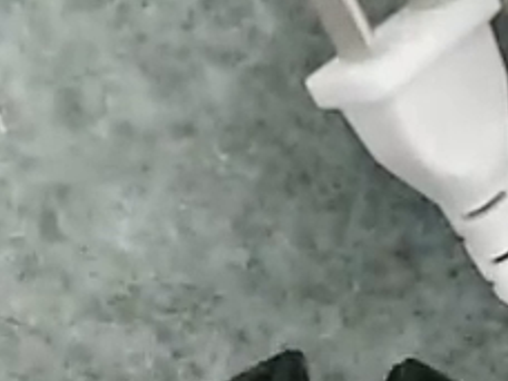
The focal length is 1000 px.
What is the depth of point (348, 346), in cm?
13.7
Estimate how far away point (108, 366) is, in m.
0.137
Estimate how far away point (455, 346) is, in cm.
13.7
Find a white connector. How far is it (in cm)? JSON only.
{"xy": [415, 83], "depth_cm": 11.4}
